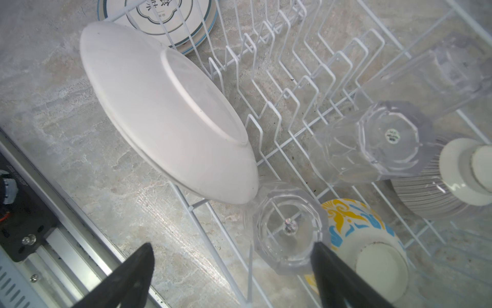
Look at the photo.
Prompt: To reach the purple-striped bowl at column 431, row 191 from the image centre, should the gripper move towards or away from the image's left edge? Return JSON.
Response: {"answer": "away from"}

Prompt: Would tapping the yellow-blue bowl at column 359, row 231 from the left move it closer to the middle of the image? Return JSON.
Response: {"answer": "no"}

